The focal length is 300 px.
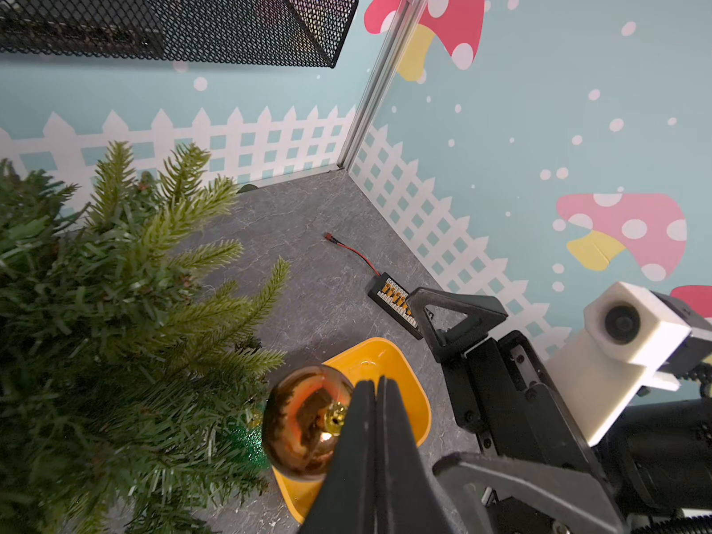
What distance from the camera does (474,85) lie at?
0.574 meters

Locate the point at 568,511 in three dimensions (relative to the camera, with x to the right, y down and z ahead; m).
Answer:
(0.091, 0.097, 0.124)

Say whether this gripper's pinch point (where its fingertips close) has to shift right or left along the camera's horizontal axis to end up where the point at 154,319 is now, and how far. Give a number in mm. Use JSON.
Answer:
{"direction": "left", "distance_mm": 90}

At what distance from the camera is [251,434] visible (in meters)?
0.226

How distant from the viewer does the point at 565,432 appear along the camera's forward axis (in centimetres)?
16.0

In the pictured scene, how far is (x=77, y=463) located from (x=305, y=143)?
0.703m

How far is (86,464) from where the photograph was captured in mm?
115

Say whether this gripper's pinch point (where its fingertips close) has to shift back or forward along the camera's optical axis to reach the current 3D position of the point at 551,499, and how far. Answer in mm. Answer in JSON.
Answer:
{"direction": "forward", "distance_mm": 28}

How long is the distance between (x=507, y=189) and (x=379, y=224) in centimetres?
31.5

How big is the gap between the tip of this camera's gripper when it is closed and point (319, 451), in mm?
35

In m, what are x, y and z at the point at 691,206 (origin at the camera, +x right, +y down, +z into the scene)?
(0.502, -0.085, 0.414)

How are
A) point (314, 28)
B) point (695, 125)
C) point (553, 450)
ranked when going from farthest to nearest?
point (695, 125) > point (314, 28) > point (553, 450)

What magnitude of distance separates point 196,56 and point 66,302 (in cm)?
25.0

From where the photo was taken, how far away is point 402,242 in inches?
30.76

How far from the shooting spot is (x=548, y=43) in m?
0.471

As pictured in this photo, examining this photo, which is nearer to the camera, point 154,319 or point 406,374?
point 154,319

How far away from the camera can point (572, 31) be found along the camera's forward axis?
17.55 inches

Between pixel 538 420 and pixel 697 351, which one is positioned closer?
pixel 697 351

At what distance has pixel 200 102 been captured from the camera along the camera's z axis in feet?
1.628

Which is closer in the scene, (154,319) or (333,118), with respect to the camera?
(154,319)

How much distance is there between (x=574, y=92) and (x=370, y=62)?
0.415 m

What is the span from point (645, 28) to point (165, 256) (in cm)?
63.5

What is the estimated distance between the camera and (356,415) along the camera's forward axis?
8.2 cm

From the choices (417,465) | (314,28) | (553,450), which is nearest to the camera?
(417,465)

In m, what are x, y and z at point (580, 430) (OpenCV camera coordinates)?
(0.130, 0.088, 0.167)

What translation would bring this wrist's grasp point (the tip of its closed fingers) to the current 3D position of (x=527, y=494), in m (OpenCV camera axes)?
(0.068, 0.043, 0.030)

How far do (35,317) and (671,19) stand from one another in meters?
0.686
